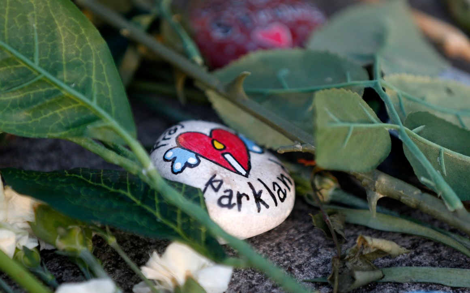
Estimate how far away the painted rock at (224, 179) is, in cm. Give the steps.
Edge pixels: (171, 126), (282, 222)
Real size ≈ 5.5 cm
Size in pixels = √((282 - 171)² + (222 - 126)²) = 147 px
Focal length ≈ 1160 px
Depth = focal length × real size / size in pixels = 1160 × 5.5 / 147 = 43.4 cm
